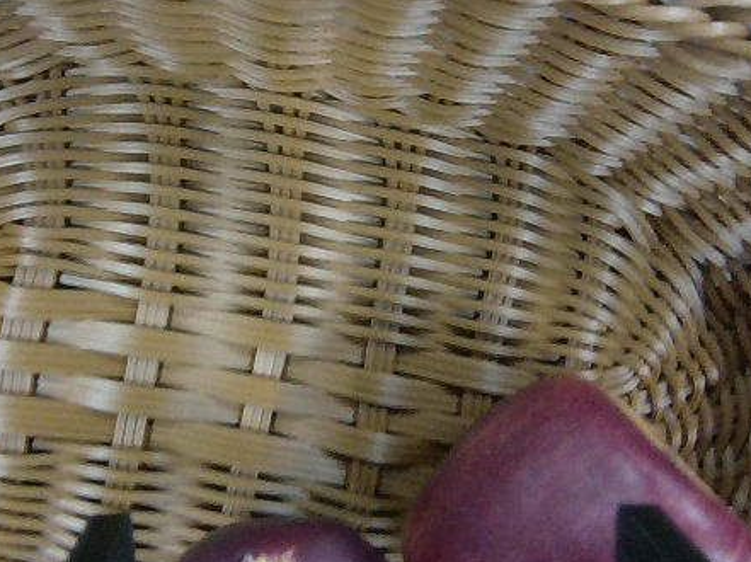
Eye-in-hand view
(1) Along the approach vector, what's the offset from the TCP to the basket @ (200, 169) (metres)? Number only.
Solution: 0.064
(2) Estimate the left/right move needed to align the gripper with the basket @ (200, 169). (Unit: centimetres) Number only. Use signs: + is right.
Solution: -4.3
